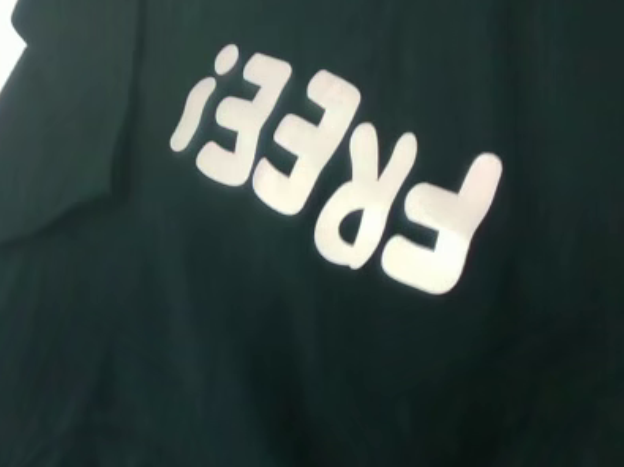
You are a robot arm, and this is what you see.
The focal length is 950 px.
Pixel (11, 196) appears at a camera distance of 49.7 cm.
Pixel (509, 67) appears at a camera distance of 31.1 cm.
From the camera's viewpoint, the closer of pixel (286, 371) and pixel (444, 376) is pixel (444, 376).
